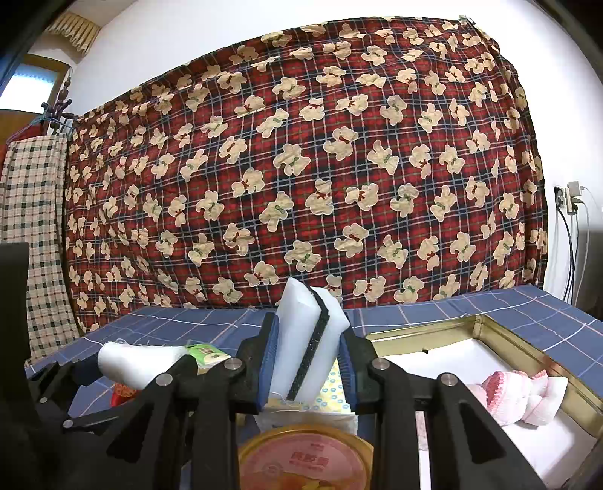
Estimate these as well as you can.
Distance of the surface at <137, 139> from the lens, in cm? 50.5 cm
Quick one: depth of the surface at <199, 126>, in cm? 48.3 cm
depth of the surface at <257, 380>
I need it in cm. 7.0 cm
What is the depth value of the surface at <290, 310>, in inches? 4.0 in
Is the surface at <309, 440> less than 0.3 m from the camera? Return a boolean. true
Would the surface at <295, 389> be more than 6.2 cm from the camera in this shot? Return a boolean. true
